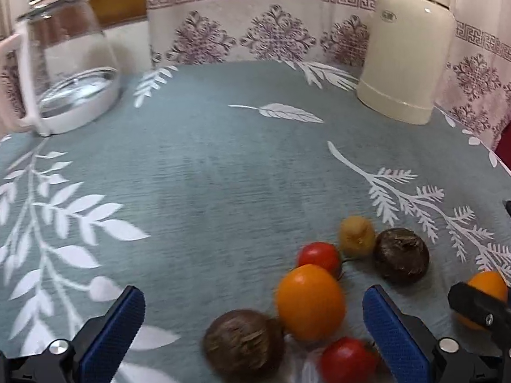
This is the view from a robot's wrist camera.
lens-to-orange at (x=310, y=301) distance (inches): 5.0
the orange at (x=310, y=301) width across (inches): 1.4
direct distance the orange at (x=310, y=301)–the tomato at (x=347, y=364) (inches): 1.5
